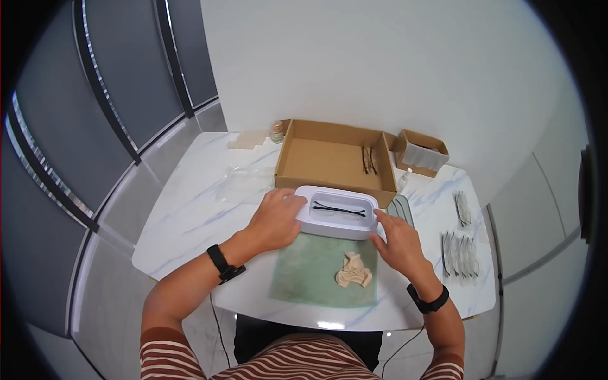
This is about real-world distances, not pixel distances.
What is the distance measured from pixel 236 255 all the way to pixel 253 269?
5.14 inches

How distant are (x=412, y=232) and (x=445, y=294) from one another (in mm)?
148

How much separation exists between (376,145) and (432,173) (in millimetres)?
234

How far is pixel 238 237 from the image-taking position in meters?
0.346

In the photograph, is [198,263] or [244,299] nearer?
[198,263]

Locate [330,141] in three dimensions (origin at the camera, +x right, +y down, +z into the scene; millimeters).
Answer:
(119, -188, 669)

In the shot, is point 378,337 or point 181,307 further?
point 378,337

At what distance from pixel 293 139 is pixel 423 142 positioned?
0.479m

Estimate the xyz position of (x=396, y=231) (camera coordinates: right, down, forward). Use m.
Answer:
(0.181, 0.068, 0.317)

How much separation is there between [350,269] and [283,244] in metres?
0.173

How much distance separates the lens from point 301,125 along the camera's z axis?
2.091 feet

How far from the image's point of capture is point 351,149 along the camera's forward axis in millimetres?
660

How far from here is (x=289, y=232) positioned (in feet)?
1.217

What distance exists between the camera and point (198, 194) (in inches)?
21.46

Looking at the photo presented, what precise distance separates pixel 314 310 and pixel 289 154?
1.551 ft

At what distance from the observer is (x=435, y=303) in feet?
0.811

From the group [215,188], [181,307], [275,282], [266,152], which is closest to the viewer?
[181,307]

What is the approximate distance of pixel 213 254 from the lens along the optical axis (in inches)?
12.66

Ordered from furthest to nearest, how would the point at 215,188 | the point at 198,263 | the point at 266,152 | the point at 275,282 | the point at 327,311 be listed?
1. the point at 266,152
2. the point at 215,188
3. the point at 275,282
4. the point at 327,311
5. the point at 198,263

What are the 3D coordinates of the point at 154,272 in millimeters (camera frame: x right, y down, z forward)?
(-401, 222, 410)

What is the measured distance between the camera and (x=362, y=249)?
456 millimetres

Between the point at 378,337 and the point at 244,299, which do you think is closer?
the point at 244,299

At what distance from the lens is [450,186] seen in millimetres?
576
